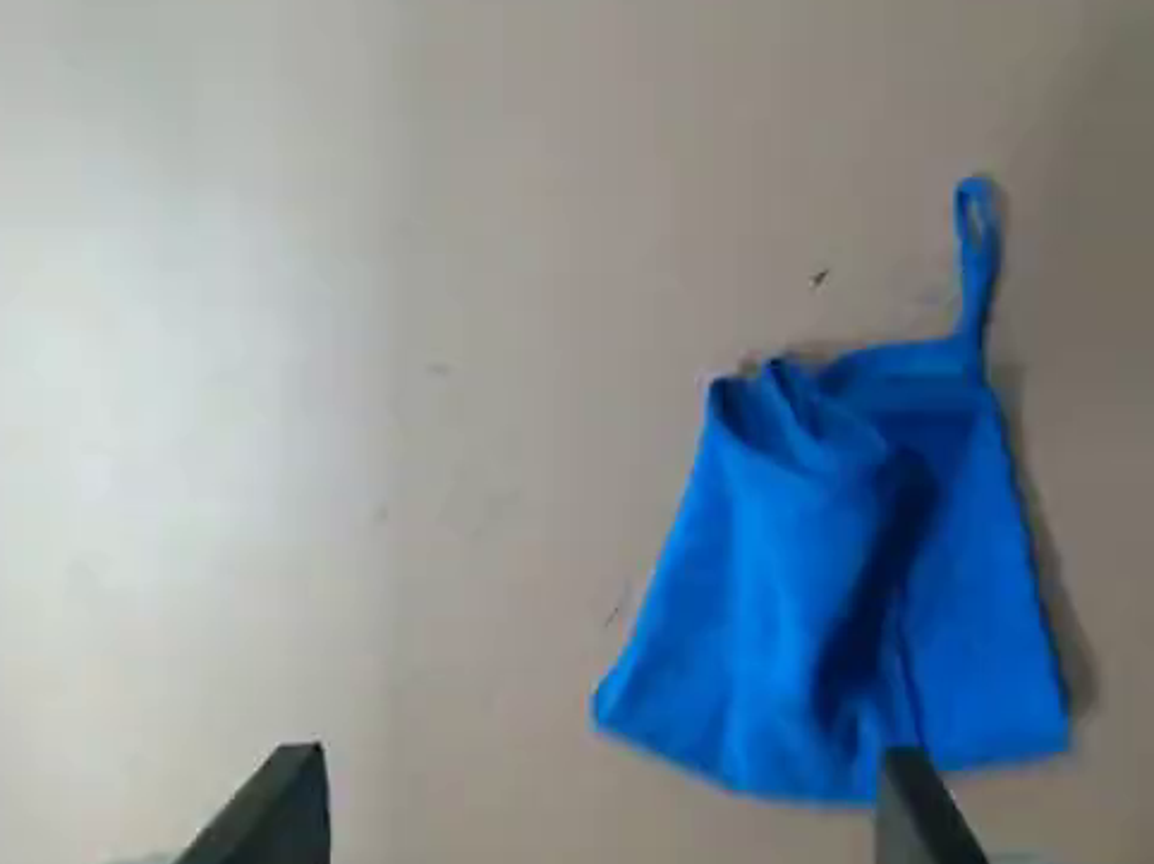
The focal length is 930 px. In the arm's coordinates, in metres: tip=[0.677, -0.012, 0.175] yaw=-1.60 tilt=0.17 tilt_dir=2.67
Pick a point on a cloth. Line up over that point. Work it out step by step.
Cloth: pixel (839, 611)
Spot straight below the gripper: (670, 461)
Offset right in the image ~ 0.057 m
Offset up in the image ~ -0.048 m
Image right, in the arm's axes = (cos(yaw), sin(yaw)) = (cos(-1.60), sin(-1.60)) = (-0.029, -1.000)
Image up, in the arm's axes = (-sin(yaw), cos(yaw)) = (1.000, -0.029)
Move = offset right * image right + offset up * image up = 0.057 * (-0.029, -1.000) + (-0.048) * (1.000, -0.029) = (-0.050, -0.056) m
Goal = tip + move = (0.677, -0.012) + (-0.050, -0.056) = (0.627, -0.068) m
Distance to move = sqrt((-0.050)**2 + (-0.056)**2) = 0.075 m
Lined up before moving (within 0.02 m)? 0.075 >= 0.02, so no
